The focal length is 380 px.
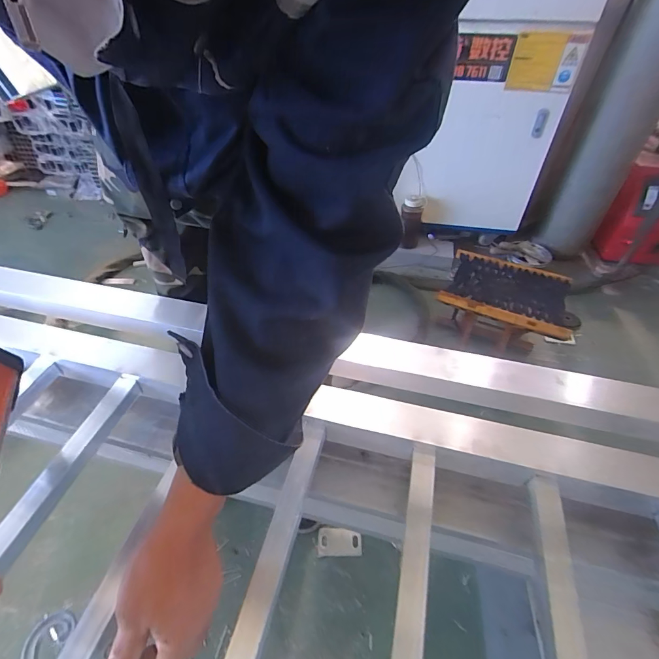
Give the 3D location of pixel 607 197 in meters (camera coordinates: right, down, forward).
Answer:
(0.938, -0.444, 1.276)

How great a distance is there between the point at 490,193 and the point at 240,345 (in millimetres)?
1317

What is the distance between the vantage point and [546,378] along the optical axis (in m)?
0.522

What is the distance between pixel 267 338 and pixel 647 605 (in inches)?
21.19

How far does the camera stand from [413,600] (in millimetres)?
331

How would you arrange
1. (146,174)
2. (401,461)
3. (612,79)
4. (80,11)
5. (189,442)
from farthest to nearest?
(612,79), (401,461), (146,174), (189,442), (80,11)

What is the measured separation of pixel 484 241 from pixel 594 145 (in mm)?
437

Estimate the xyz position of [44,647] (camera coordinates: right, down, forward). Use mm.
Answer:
(-245, 273, 325)

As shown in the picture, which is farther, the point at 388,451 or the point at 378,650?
the point at 378,650

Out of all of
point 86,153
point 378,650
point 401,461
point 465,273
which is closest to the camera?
point 401,461

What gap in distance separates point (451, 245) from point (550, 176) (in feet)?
1.298

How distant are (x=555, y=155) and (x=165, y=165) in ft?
4.426

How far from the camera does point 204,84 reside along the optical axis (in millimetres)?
311

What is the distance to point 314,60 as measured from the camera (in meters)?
0.186

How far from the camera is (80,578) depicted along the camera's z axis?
2.533 ft

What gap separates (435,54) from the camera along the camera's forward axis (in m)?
0.202

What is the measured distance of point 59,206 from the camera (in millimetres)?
1725

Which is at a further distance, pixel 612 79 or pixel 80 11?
pixel 612 79

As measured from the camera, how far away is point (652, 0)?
100.2cm

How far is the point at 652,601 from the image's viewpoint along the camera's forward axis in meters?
0.421

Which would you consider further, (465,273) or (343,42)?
(465,273)

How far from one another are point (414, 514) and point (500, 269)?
2.551 feet

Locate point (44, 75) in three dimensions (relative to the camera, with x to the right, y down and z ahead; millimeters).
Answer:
(-1026, -913, 1361)
